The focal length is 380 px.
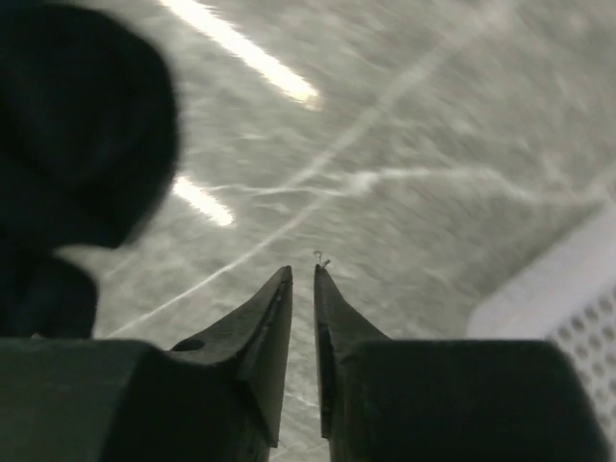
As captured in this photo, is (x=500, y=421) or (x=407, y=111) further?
(x=407, y=111)

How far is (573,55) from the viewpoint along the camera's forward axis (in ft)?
0.680

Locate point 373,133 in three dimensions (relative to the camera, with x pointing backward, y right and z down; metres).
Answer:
(-0.231, 0.036, -0.058)

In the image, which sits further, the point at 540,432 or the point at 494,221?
the point at 494,221

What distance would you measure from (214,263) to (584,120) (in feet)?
0.801

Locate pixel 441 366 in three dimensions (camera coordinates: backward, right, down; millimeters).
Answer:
(-33, 11, 12)

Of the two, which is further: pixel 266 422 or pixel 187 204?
pixel 187 204

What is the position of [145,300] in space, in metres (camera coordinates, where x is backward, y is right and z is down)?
(-0.277, -0.125, 0.053)

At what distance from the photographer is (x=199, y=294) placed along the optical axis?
0.884 feet

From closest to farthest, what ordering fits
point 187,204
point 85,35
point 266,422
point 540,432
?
point 540,432 < point 266,422 < point 85,35 < point 187,204

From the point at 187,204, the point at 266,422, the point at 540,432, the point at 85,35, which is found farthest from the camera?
the point at 187,204

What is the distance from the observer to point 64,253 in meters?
0.278

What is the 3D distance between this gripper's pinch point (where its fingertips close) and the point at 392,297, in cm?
11.8

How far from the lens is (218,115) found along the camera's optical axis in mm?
242

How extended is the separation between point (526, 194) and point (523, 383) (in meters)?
0.224

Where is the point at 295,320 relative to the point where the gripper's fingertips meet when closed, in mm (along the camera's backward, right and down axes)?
(-113, -9, 45)

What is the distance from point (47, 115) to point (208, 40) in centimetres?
10.1

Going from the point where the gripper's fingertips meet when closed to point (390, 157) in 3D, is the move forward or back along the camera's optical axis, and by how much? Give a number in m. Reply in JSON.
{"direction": "forward", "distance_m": 0.083}

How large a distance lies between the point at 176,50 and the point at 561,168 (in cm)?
24.5

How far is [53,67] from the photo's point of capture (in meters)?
0.193

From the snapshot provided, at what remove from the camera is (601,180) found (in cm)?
21.8

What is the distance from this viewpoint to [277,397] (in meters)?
0.108

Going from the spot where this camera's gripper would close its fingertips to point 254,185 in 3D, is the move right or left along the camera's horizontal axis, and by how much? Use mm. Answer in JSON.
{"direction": "left", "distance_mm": 35}

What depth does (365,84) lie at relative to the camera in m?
0.226

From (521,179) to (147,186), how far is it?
23.2 centimetres

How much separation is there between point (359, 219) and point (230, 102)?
0.111 meters

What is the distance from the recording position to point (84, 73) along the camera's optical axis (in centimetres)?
20.4
